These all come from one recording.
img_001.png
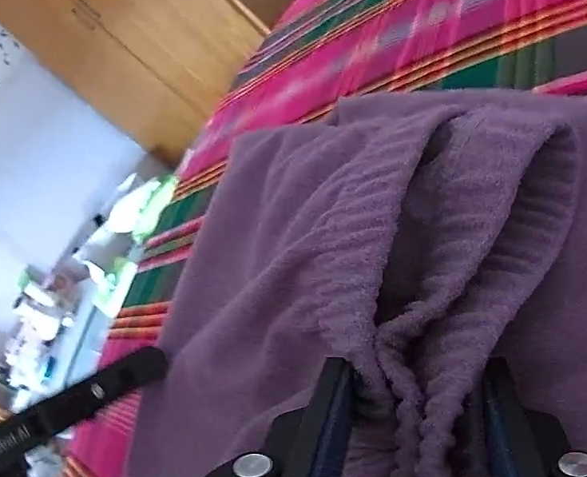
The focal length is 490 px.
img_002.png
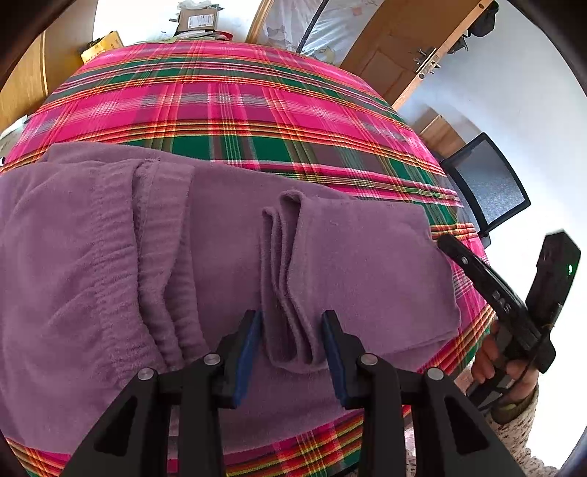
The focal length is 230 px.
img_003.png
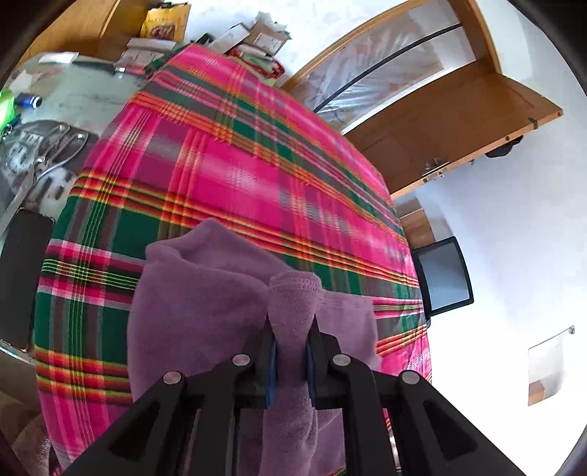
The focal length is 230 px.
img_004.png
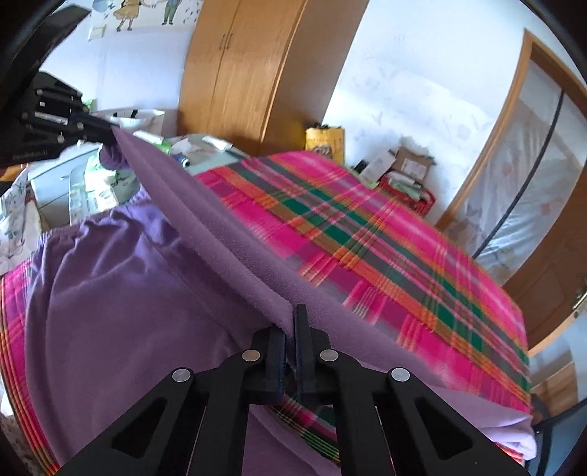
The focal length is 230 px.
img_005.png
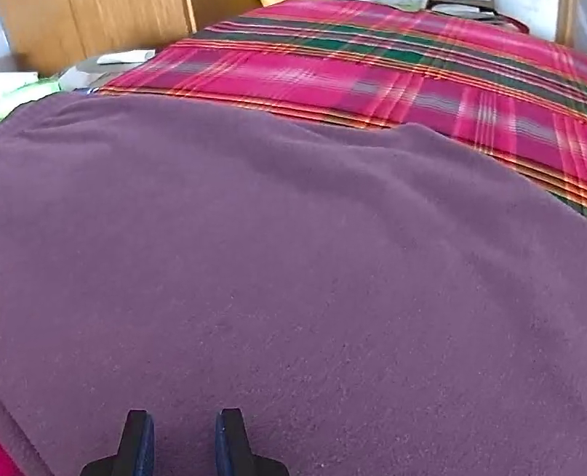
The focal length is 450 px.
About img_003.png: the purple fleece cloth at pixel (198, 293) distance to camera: 136 millimetres
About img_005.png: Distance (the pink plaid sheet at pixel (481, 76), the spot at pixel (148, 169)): 306 millimetres
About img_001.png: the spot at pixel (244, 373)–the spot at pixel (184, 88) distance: 1371 millimetres
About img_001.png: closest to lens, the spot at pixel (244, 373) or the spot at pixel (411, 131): the spot at pixel (411, 131)
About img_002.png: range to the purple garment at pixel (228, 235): 136 millimetres
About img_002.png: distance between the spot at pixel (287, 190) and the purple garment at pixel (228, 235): 60 millimetres
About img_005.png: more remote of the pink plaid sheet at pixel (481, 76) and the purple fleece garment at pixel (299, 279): the pink plaid sheet
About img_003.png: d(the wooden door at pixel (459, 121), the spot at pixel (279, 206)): 1389 millimetres
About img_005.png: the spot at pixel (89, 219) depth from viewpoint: 189 millimetres
